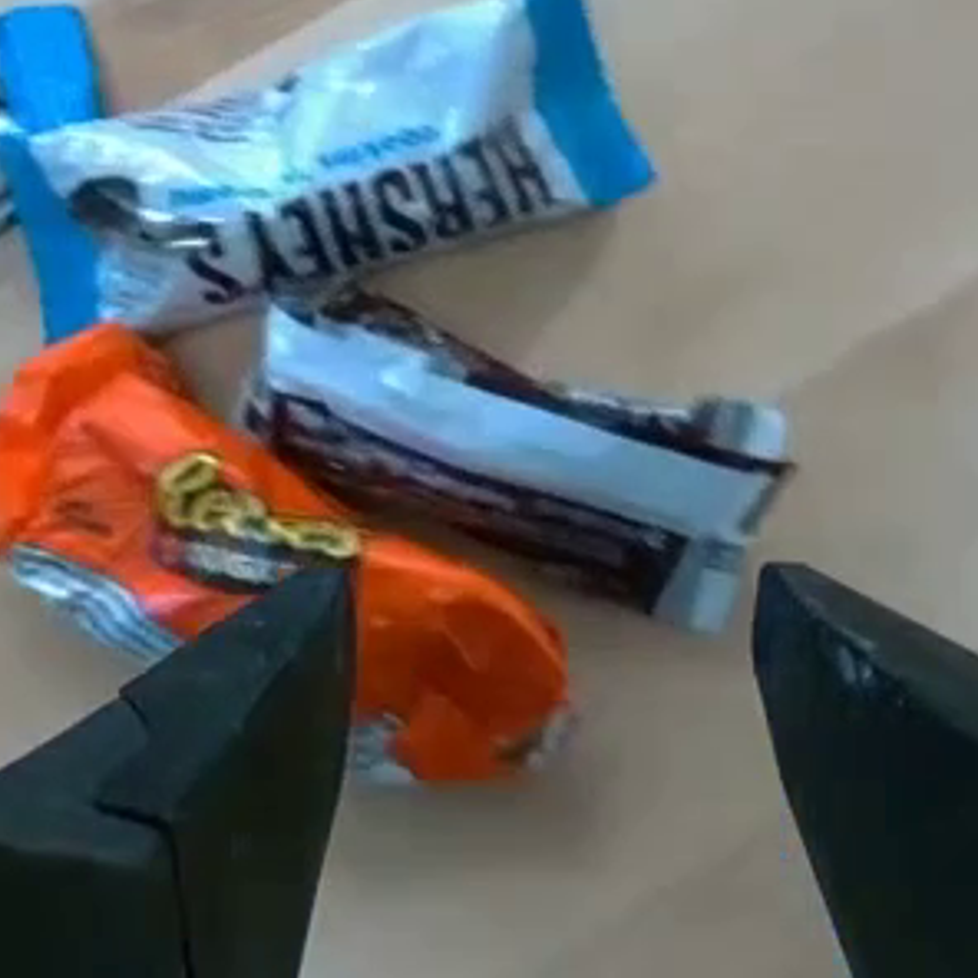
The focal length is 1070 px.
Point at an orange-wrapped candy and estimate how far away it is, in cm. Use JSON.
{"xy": [150, 520], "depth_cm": 13.7}
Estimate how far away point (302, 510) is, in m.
0.136
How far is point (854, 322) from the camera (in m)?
0.151
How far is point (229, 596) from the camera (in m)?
0.132
